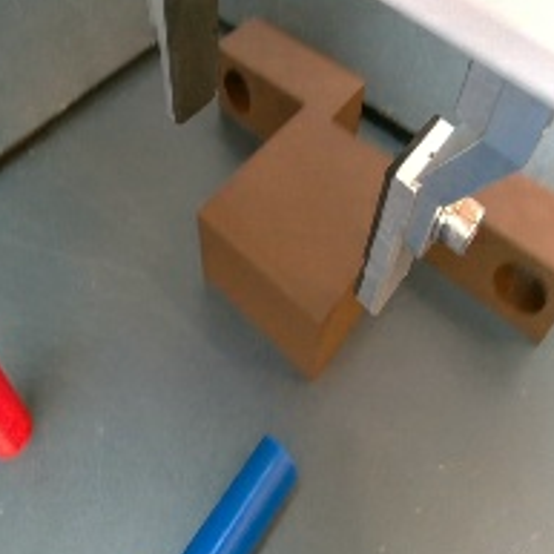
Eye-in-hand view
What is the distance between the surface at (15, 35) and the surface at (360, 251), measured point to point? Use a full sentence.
Measured point to point, the surface at (15, 35) and the surface at (360, 251) are 7.8in apart.

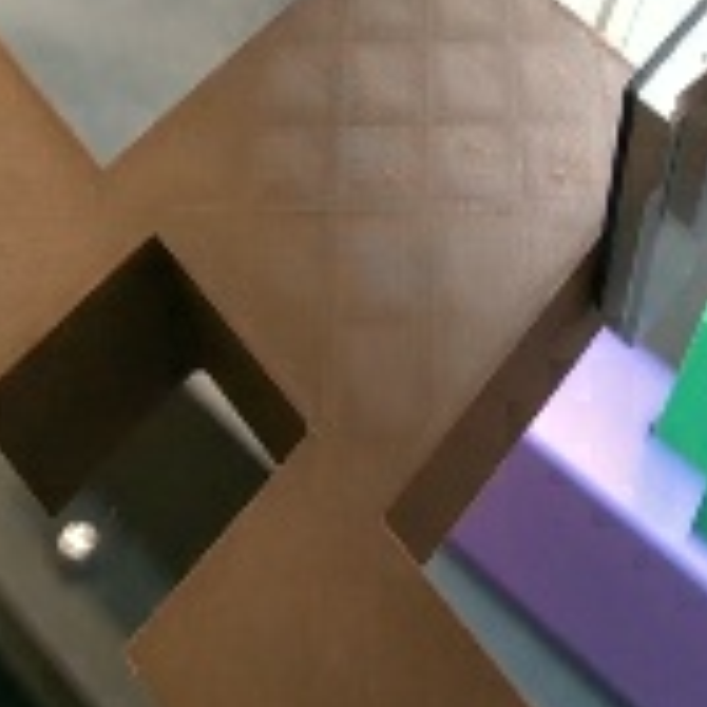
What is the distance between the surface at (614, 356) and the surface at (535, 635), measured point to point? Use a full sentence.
Measured point to point, the surface at (614, 356) and the surface at (535, 635) are 7.6in apart.

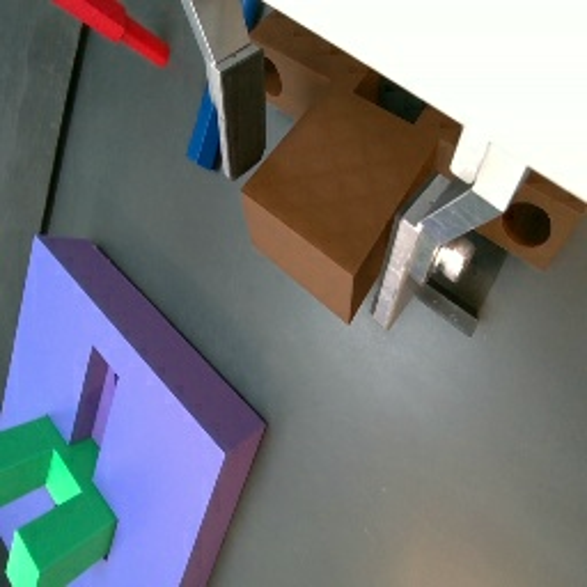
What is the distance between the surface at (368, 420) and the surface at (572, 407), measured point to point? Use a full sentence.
Measured point to point, the surface at (368, 420) and the surface at (572, 407) are 4.3in apart.

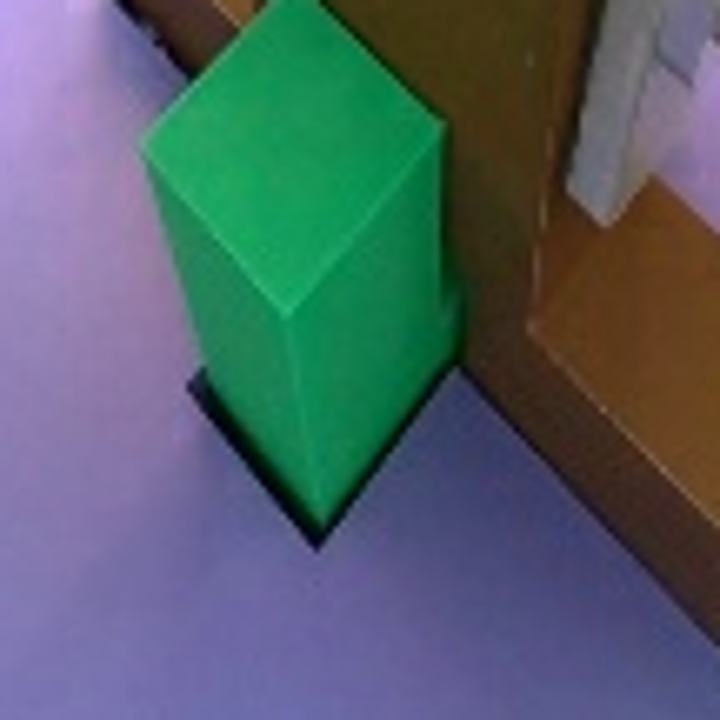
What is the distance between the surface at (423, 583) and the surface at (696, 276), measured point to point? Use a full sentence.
Measured point to point, the surface at (423, 583) and the surface at (696, 276) are 2.3in apart.

